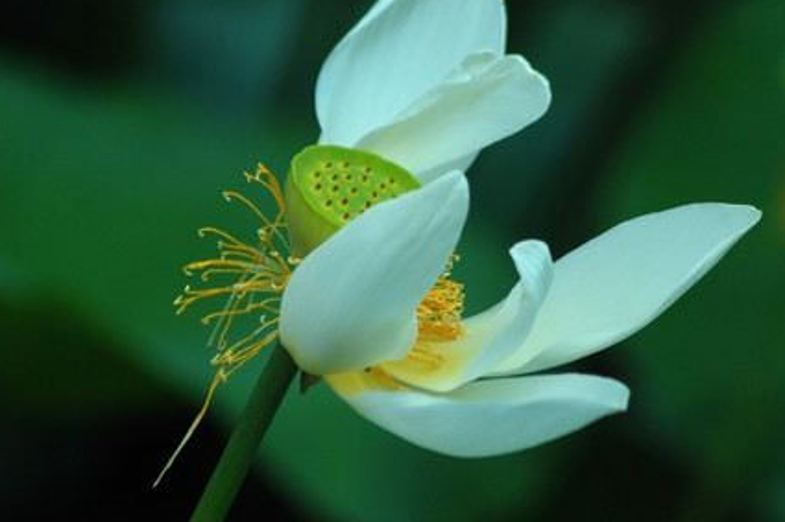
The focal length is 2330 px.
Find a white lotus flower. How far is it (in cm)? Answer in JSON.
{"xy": [379, 126], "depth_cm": 68.7}
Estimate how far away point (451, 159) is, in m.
0.689
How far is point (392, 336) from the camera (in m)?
0.616
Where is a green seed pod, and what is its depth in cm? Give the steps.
Location: (337, 190)
Endpoints: (287, 218), (392, 163)
Apparent size = √((392 - 287)² + (218 - 163)²) = 119 px
True size ≈ 3.3 cm
Distance = focal length · true size / apparent size = 2330 · 3.3 / 119 = 64.6 cm
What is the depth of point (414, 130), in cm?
67.8
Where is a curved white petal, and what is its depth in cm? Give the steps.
Location: (488, 412)
Endpoints: (359, 412), (625, 408)
Apparent size = √((625 - 359)² + (412 - 408)²) = 266 px
True size ≈ 6.6 cm
Distance = focal length · true size / apparent size = 2330 · 6.6 / 266 = 57.8 cm
